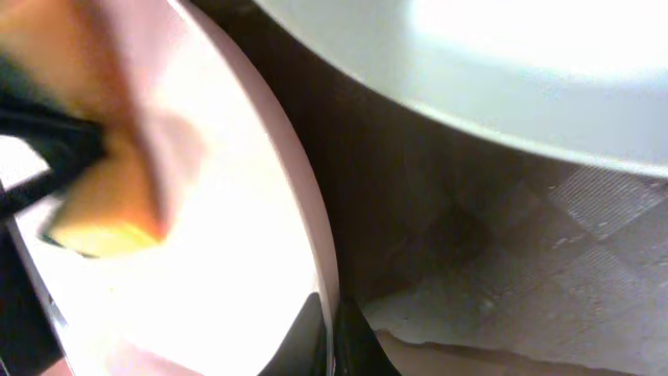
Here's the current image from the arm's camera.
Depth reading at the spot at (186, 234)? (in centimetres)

13.1 centimetres.

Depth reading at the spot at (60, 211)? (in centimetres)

11.9 centimetres.

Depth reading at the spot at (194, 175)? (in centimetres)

11.9 centimetres.

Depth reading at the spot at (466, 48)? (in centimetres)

6.7 centimetres.

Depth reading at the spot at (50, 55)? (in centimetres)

11.2 centimetres.

